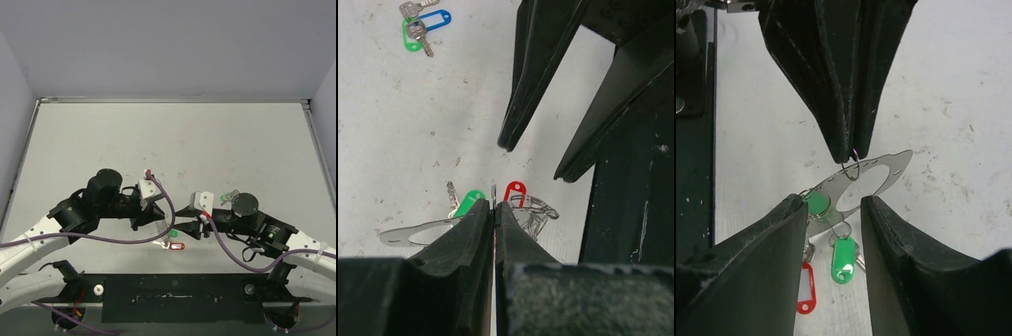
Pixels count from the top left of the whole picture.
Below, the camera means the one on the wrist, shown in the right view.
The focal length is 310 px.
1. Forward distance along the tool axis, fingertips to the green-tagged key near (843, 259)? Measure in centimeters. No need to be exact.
4
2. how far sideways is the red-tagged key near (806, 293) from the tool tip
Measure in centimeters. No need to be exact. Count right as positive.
-3
